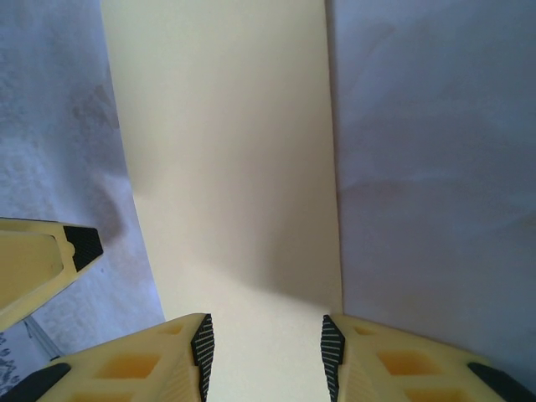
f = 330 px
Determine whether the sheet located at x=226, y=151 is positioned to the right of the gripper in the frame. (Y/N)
N.
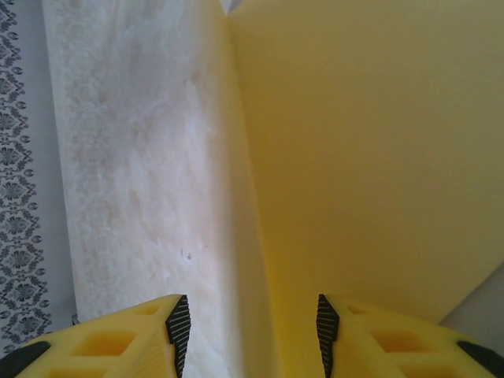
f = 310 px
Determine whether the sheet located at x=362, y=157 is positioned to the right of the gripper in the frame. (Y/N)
Y.
